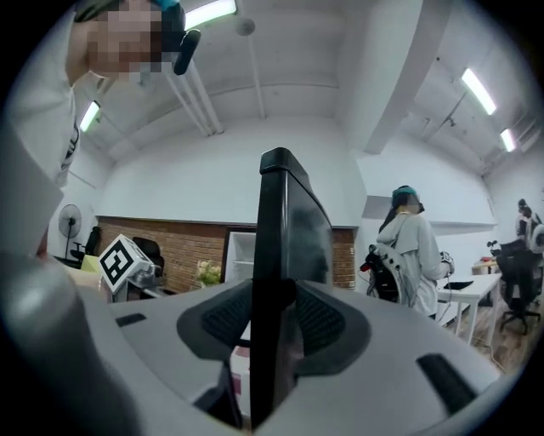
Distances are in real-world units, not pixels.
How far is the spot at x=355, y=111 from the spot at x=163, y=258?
around 2.71 m
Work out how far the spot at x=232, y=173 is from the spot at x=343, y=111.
around 1.63 m
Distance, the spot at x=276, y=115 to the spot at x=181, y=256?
around 2.35 m
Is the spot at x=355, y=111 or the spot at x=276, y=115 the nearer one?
the spot at x=355, y=111
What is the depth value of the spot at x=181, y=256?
around 1.26 m
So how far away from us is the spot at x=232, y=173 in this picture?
around 1.38 m
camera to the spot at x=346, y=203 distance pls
around 1.14 m
